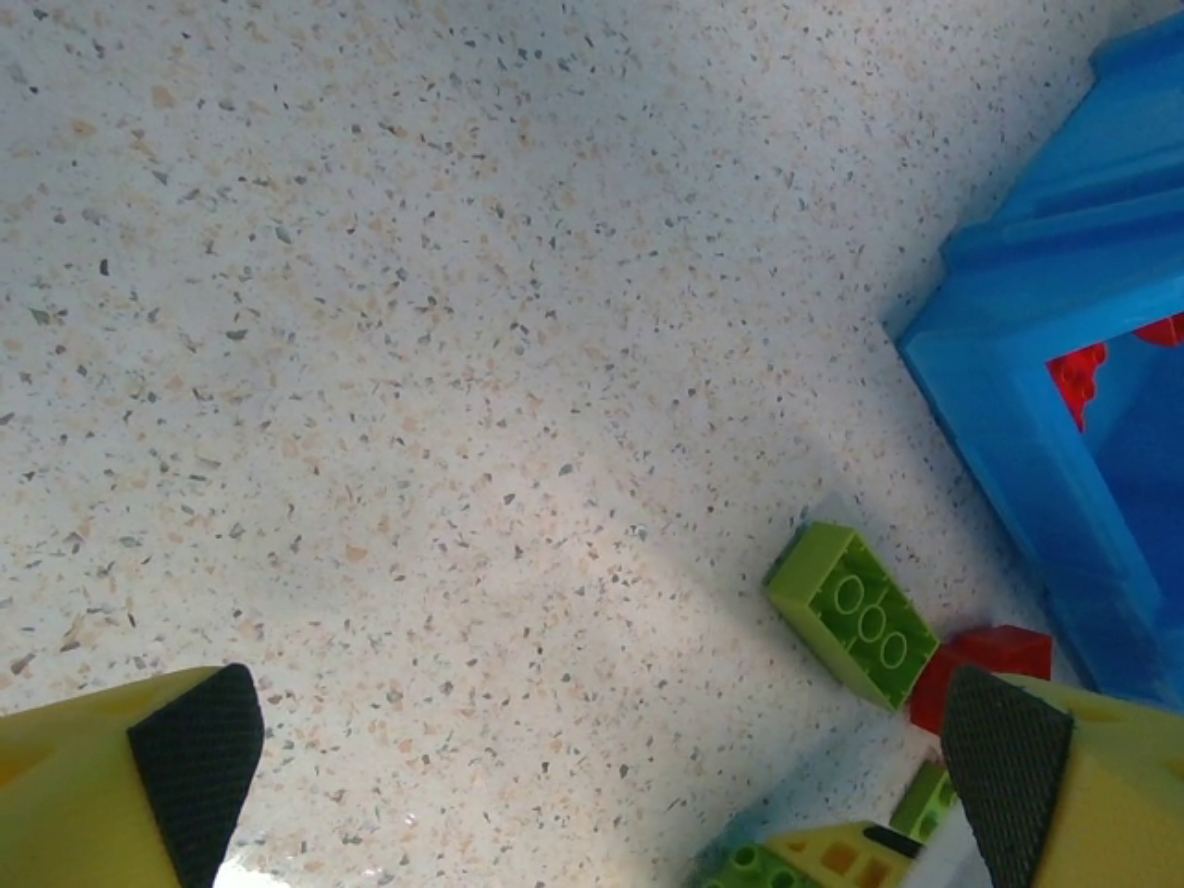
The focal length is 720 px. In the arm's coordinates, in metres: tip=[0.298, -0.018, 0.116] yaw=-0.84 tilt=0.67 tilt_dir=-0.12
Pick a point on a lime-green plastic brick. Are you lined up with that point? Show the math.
Lime-green plastic brick: pixel (833, 591)
Going straight down, the gripper lands at: (393, 559)
Offset right in the image: about 0.135 m
Offset up in the image: about -0.020 m
Image right, in the arm's axes = (cos(yaw), sin(yaw)) = (cos(-0.84), sin(-0.84)) = (0.667, -0.745)
Image up, in the arm's axes = (-sin(yaw), cos(yaw)) = (0.745, 0.667)
Move = offset right * image right + offset up * image up = 0.135 * (0.667, -0.745) + (-0.020) * (0.745, 0.667) = (0.075, -0.114) m
Goal = tip + move = (0.298, -0.018) + (0.075, -0.114) = (0.373, -0.132) m
Length of the move = sqrt(0.075^2 + (-0.114)^2) = 0.136 m
Lined up (within 0.02 m)? 0.136 >= 0.02, so no
